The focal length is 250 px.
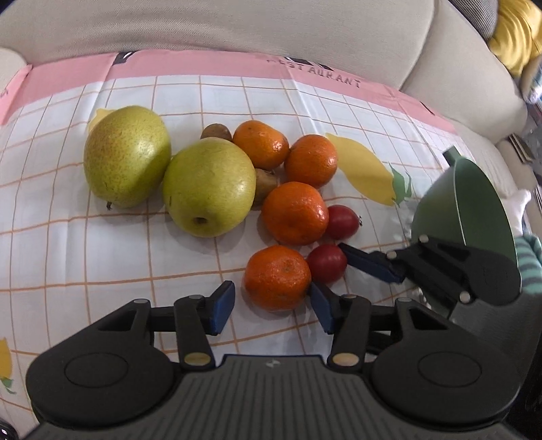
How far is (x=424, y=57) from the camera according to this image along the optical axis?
398mm

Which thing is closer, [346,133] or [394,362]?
[394,362]

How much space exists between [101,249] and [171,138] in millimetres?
111

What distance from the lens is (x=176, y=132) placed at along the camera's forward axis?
0.204 meters

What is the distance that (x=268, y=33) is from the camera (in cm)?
31.3

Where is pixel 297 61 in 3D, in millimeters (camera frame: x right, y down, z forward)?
(40, -265, 344)

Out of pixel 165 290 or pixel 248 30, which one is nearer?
pixel 165 290

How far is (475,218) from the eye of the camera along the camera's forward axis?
0.275 meters

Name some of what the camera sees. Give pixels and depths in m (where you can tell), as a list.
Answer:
- checked cloth [101,254]: 0.148 m
- green bowl [464,202]: 0.276 m
- striped sleeve [528,264]

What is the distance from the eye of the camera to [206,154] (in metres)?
0.143

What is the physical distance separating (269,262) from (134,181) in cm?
9.9

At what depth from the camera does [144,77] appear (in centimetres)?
22.2

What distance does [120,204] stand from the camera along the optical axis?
146mm

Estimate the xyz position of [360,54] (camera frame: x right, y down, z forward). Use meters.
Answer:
(0.167, -0.323, 0.375)

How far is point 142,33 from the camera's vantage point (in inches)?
9.86

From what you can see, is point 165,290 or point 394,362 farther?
point 165,290

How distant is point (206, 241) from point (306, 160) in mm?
97

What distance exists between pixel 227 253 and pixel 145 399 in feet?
0.468
